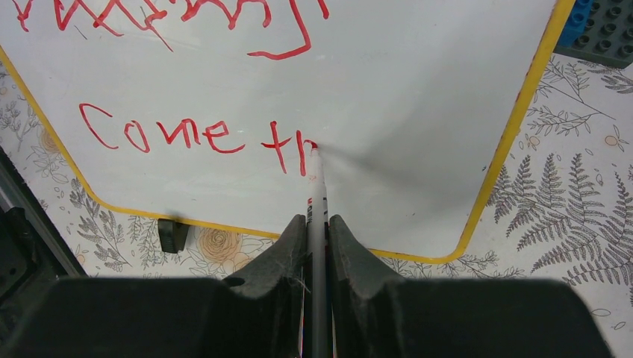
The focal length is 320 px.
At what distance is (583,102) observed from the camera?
261 mm

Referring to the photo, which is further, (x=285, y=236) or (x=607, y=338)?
(x=607, y=338)

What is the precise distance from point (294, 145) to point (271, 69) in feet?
0.150

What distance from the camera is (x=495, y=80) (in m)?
0.144

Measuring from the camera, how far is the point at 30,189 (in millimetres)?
324

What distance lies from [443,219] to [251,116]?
13.3cm

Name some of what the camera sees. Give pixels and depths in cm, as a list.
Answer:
- white marker (318, 187): 15.8 cm

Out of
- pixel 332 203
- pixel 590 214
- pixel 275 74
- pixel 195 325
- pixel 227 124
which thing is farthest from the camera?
pixel 590 214

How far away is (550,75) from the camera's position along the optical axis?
0.885 ft

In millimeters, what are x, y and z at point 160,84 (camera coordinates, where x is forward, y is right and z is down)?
(184, -92, -56)

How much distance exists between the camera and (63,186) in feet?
1.045

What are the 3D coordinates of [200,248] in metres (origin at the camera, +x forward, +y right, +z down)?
(0.284, -0.105, 0.058)

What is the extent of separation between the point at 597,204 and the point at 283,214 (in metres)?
0.239

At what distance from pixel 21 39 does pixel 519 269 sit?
362 millimetres

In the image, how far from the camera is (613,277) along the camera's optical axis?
233mm

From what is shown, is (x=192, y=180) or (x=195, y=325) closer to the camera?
(x=195, y=325)

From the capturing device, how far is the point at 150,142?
0.216 m

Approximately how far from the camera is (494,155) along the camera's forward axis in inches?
6.59
